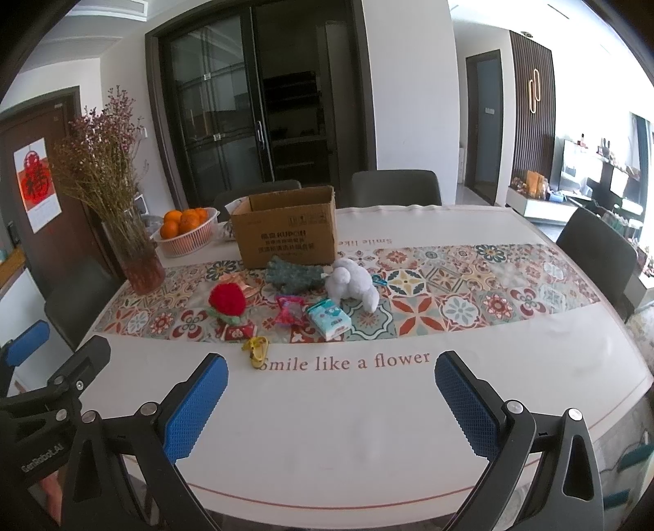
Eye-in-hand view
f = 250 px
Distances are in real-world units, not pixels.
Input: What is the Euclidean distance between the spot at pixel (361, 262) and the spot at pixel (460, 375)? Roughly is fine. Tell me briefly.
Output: Best guess: 51 cm.
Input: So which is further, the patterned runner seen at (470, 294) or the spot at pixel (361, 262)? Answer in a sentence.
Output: The spot at pixel (361, 262) is deeper.
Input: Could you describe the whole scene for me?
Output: This is a bright room in a home, with dark chairs around a large pale table covered partly by a colourful tile-like pattern. Small soft toys and packets lie near a cardboard box on the table, and two black gripper arms come in from the bottom. Behind the table are white walls, a dark-framed glass sliding door and a brown door with a red and white decoration.
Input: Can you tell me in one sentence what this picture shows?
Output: A robot gripper with blue pads reaches toward a dining table that holds a cardboard box, a basket of orange fruit, a vase of dried flowers and several small items.
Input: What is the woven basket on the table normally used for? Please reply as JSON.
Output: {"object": "basket", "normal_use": "holding and carrying things such as fruit"}
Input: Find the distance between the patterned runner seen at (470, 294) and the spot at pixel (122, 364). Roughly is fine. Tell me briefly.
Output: About 76 cm, straight-line.
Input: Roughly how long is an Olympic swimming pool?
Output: 50 metres
